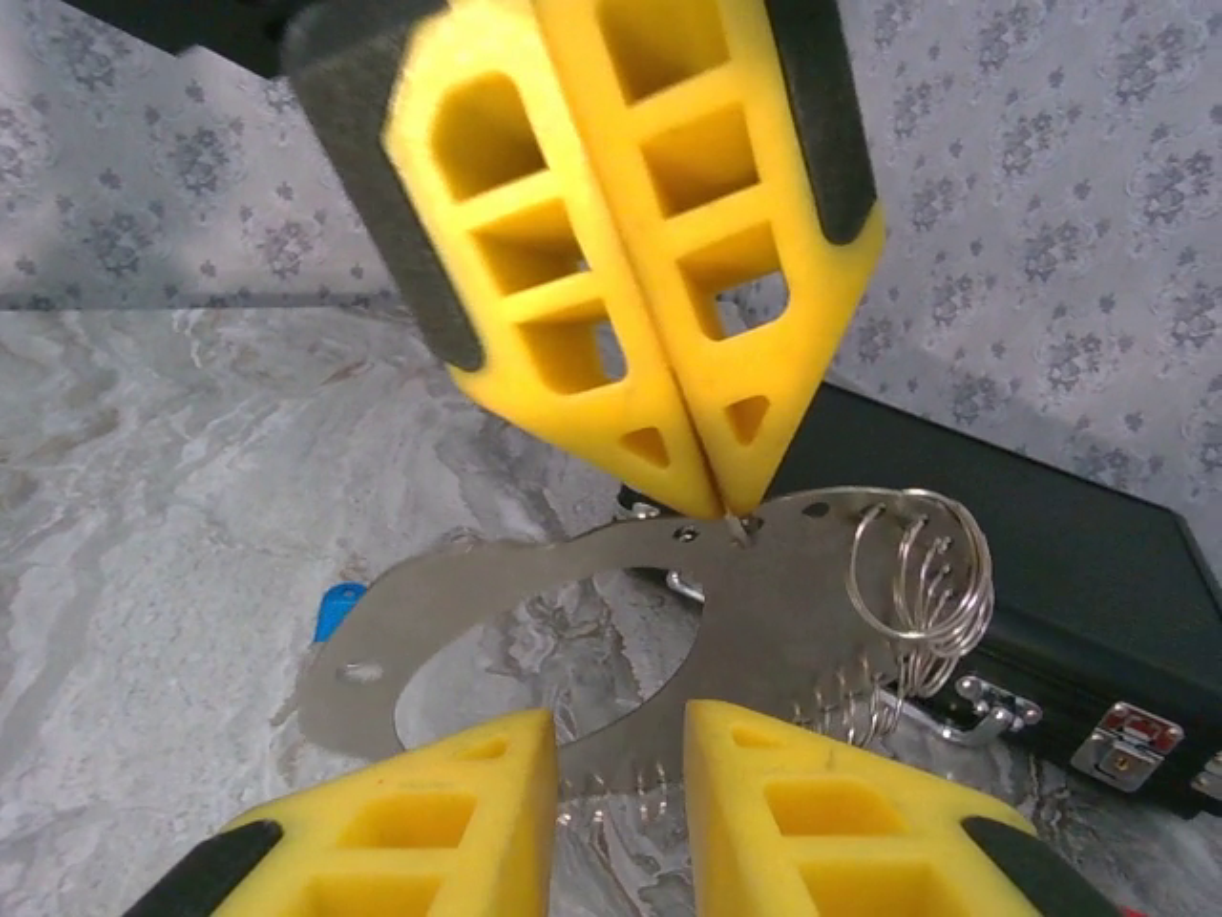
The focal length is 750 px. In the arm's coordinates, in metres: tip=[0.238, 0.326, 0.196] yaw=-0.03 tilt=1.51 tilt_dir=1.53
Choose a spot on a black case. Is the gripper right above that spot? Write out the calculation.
Black case: pixel (1104, 635)
Spot straight below the gripper: below the image
Offset right in the image ~ 0.237 m
Offset up in the image ~ 0.177 m
Image right, in the arm's axes = (cos(yaw), sin(yaw)) = (cos(-0.03), sin(-0.03)) = (1.000, -0.030)
Image up, in the arm's axes = (-sin(yaw), cos(yaw)) = (0.030, 1.000)
Move = offset right * image right + offset up * image up = 0.237 * (1.000, -0.030) + 0.177 * (0.030, 1.000) = (0.242, 0.170) m
New position = tip + move = (0.238, 0.326) + (0.242, 0.170) = (0.480, 0.496) m
Distance to move = sqrt(0.242**2 + 0.170**2) = 0.296 m
Lined up (within 0.02 m)? 0.296 >= 0.02, so no
